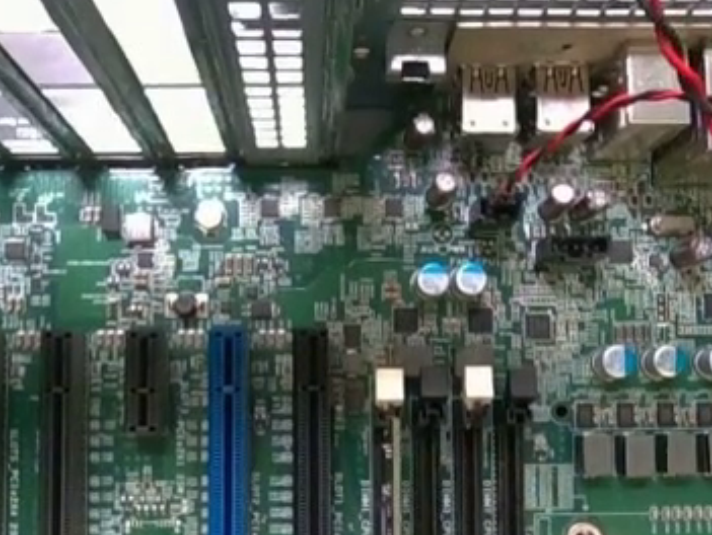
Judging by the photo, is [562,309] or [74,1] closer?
[74,1]

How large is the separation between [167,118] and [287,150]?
3.1cm

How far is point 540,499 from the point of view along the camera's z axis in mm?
196

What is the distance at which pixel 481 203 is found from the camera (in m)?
0.196

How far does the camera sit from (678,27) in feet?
0.593

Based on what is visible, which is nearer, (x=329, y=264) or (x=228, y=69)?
(x=228, y=69)

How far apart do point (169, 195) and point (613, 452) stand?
0.130 metres

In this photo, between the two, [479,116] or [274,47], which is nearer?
[274,47]

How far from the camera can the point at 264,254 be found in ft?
0.671

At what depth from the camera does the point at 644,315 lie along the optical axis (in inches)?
8.13

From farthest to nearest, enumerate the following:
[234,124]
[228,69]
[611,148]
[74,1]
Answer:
[611,148], [234,124], [228,69], [74,1]

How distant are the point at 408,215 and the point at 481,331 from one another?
0.114 ft

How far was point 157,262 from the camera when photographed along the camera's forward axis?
0.665 ft

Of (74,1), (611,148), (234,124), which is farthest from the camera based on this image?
(611,148)

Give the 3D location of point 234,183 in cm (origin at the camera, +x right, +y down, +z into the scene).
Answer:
(-3.1, -2.1, 20.7)

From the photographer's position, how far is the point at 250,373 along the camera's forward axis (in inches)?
7.75

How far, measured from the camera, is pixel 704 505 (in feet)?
0.651

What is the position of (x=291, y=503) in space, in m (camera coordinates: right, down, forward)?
(-0.016, 0.059, 0.193)

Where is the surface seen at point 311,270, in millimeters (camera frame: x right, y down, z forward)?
(-11, 1, 204)

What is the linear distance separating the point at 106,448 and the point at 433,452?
3.20 inches

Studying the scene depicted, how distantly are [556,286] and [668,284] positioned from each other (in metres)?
0.029

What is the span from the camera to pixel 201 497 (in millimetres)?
192

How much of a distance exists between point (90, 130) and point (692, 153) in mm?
139
